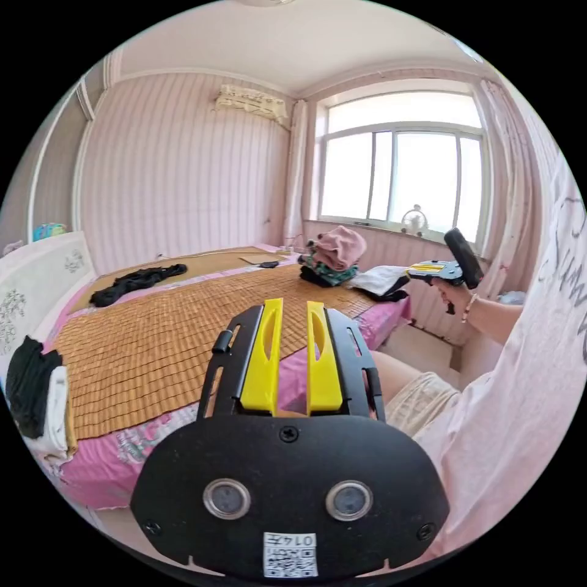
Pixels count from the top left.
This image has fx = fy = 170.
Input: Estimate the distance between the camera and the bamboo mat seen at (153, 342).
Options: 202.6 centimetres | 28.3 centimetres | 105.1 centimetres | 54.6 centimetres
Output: 54.6 centimetres
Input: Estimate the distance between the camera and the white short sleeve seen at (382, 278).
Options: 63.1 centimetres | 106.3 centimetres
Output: 106.3 centimetres
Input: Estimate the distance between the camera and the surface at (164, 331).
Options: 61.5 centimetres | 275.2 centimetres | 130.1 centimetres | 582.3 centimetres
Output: 61.5 centimetres
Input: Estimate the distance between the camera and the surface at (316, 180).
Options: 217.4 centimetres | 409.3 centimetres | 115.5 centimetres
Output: 217.4 centimetres
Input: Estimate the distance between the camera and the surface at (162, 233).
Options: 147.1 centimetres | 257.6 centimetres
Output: 147.1 centimetres
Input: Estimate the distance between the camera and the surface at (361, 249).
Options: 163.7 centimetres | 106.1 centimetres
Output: 106.1 centimetres
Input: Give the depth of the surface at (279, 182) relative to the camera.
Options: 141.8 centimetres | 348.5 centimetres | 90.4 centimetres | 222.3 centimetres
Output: 222.3 centimetres
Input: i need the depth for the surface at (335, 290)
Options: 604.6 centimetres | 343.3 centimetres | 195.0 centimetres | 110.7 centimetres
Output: 110.7 centimetres
